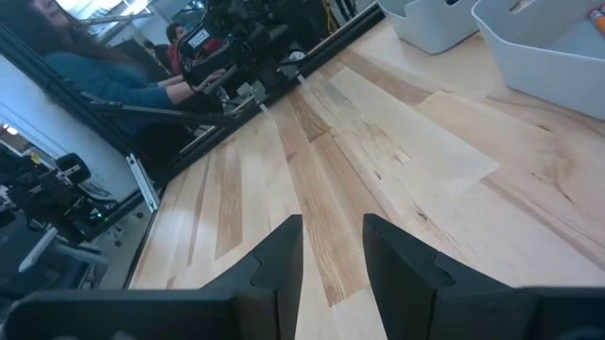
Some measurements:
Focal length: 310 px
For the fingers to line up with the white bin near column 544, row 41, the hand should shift 22.5 centimeters to the right.
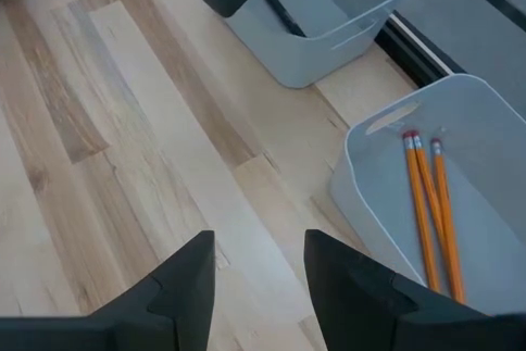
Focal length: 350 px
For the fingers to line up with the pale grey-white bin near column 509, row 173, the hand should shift 22.8 centimeters to the right.
